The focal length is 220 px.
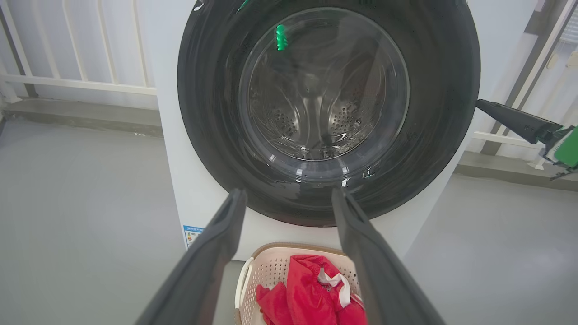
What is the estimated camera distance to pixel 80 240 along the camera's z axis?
23.55 inches

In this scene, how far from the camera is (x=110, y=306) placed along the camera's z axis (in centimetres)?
46.6

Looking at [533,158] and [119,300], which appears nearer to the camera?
[119,300]

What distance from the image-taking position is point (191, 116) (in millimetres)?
363

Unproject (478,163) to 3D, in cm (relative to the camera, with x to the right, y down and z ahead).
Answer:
(116.3, 3.5, 132.6)

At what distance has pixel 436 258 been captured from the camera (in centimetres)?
69.6

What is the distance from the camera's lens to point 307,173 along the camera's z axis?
460mm

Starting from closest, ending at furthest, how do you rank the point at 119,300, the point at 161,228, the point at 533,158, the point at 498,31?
the point at 498,31 < the point at 119,300 < the point at 161,228 < the point at 533,158

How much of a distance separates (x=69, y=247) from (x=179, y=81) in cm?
60.9

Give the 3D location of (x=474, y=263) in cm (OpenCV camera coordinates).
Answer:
(60.3, 34.3, 69.5)

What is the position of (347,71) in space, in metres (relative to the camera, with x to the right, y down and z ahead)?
(0.100, -0.146, 0.374)

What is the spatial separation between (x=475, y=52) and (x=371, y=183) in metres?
0.25

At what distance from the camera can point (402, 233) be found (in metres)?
0.52

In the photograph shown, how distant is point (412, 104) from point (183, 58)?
363mm

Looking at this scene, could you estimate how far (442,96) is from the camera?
0.33 meters

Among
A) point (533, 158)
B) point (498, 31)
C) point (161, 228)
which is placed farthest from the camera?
point (533, 158)

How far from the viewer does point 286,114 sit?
1.401 feet

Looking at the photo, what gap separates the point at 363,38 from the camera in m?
0.33

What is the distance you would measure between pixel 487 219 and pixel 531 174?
2.311ft

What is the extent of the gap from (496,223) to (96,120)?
197.7 centimetres

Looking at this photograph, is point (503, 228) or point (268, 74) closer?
point (268, 74)

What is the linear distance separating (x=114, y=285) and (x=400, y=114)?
28.53 inches
